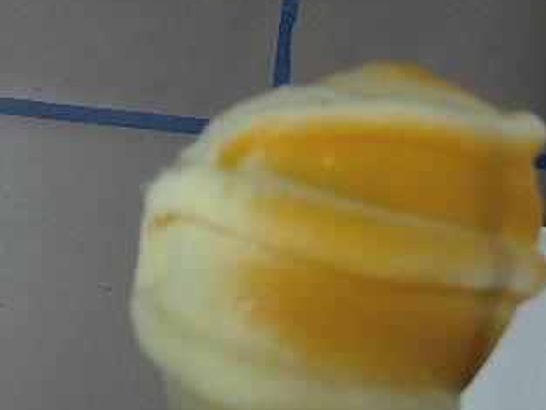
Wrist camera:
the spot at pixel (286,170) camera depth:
10.8 centimeters.
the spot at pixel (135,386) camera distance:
53.0 centimeters.
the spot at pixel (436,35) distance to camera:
48.9 centimeters.
